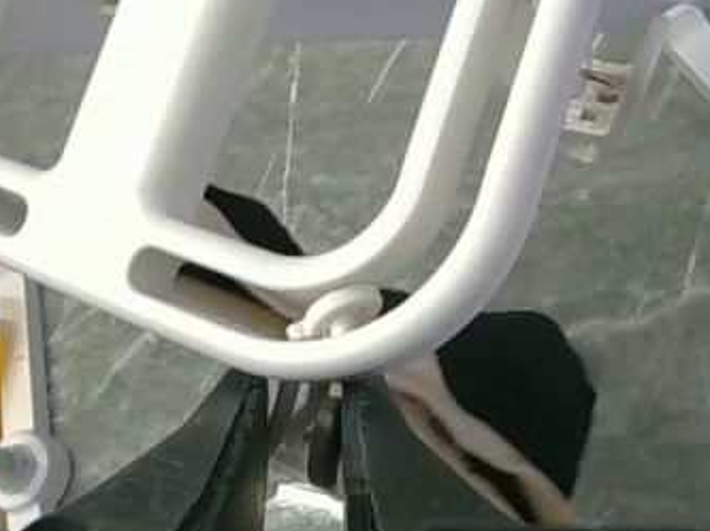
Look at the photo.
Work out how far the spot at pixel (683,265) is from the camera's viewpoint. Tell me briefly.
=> 0.53 meters, roughly.
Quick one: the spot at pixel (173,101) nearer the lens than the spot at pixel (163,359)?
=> Yes.
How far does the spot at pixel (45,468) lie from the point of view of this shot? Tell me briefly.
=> Roughly 0.59 meters from the viewpoint.
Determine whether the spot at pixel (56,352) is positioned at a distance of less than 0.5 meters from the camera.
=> No.
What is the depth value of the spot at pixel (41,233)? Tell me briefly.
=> Around 0.14 meters.
